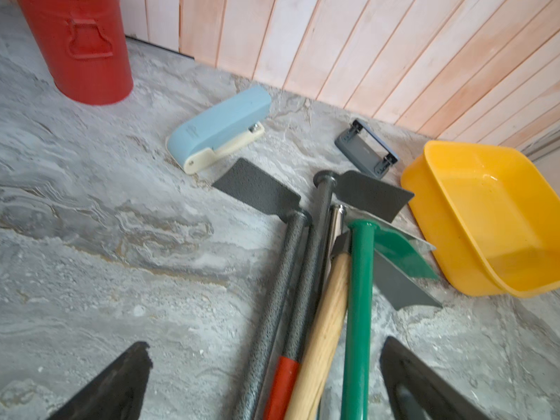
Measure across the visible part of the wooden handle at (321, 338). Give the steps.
Actual size ≈ 2.6 cm
Edge pixels: (310, 335), (337, 343)
Size in the image = √((337 - 310)² + (343 - 335)²) = 28 px
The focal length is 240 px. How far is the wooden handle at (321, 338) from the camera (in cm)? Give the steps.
Distance = focal length × actual size / size in the image = 240 × 2.6 / 28 = 22.3 cm
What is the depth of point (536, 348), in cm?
36.4
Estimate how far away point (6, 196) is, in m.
0.230
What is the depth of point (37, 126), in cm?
27.1
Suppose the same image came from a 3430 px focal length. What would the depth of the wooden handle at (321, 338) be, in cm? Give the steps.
Distance = focal length × actual size / size in the image = 3430 × 2.6 / 28 = 318.5 cm
